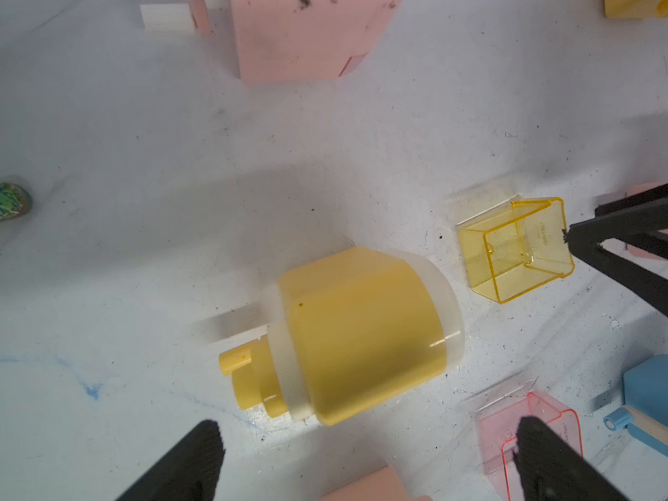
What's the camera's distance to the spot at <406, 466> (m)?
0.220 m
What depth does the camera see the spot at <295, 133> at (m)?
0.174 m
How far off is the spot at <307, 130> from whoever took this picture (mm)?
175 mm
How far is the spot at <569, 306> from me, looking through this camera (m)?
0.245 m
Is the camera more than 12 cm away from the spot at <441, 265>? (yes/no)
yes
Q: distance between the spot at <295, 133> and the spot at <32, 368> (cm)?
15.9 cm
